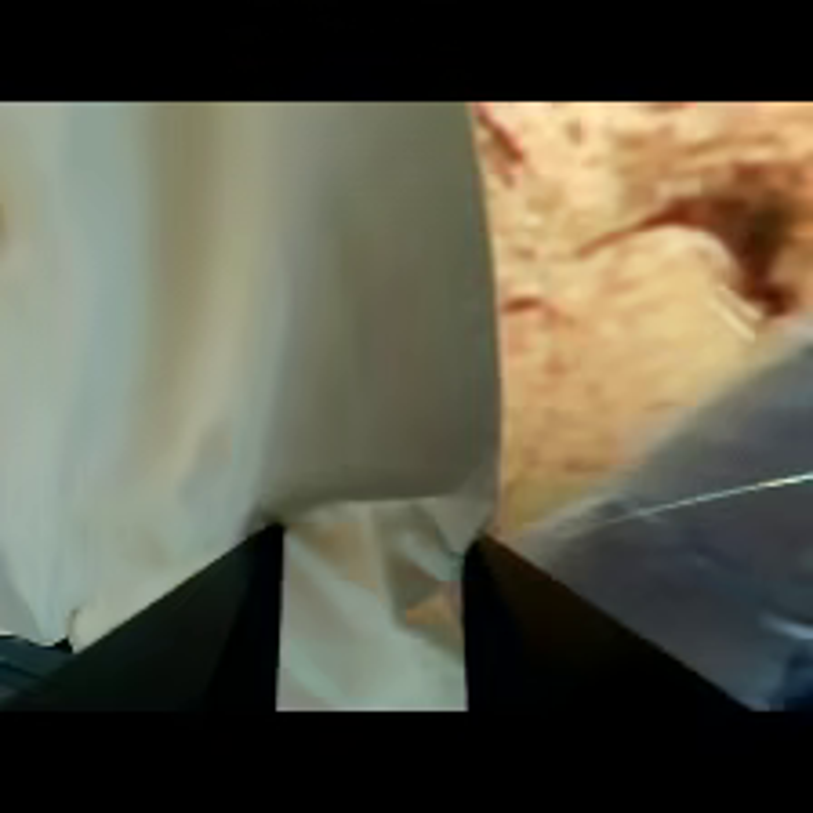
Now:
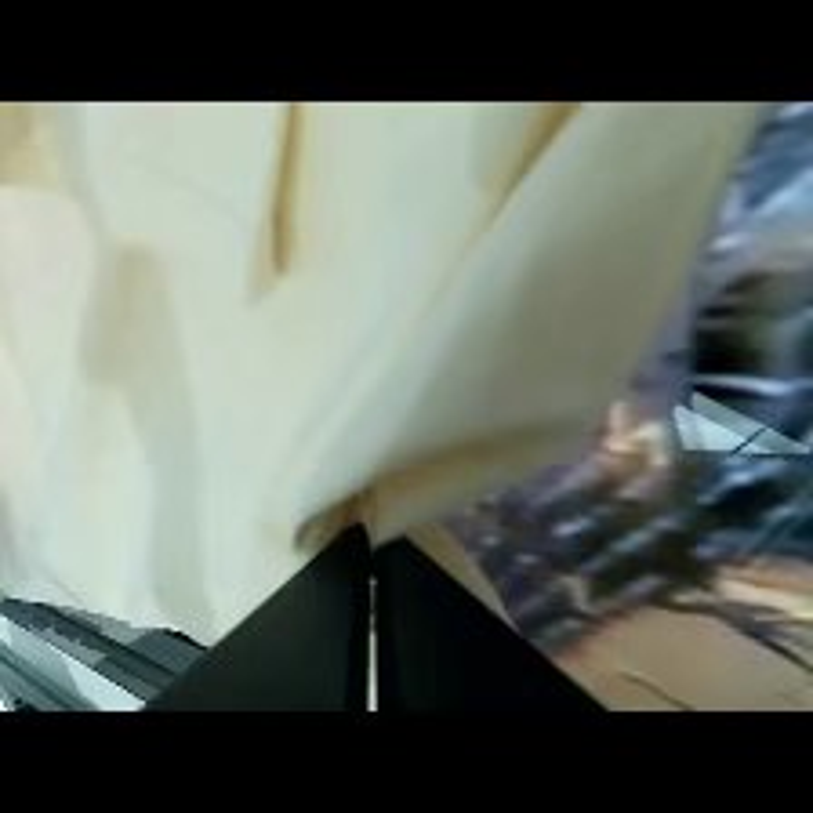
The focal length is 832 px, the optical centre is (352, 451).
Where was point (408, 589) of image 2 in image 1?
on the gripper
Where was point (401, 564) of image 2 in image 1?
on the gripper
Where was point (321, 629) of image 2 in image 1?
on the gripper
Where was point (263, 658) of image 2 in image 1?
on the gripper
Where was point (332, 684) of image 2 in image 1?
on the gripper
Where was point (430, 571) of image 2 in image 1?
on the gripper
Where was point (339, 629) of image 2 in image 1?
on the gripper
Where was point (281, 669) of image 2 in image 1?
on the gripper
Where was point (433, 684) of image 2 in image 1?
on the gripper
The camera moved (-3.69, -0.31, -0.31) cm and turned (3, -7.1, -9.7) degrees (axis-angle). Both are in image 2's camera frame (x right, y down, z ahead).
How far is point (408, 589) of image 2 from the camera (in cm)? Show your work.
In image 1: it moves with the camera, so can't triangulate
Depth by eye ≈ 13.3 cm
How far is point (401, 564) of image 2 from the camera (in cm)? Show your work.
In image 1: it moves with the camera, so can't triangulate
Depth by eye ≈ 14.3 cm
